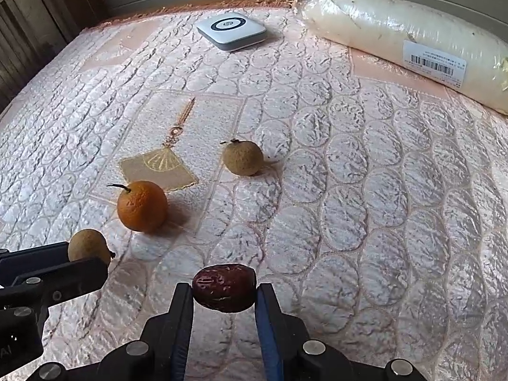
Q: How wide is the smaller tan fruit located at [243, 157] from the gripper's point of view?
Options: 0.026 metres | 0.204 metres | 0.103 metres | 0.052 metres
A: 0.026 metres
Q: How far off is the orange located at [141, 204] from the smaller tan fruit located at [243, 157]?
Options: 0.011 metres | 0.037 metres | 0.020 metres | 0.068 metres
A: 0.068 metres
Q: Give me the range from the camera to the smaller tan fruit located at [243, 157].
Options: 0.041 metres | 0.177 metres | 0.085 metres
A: 0.177 metres
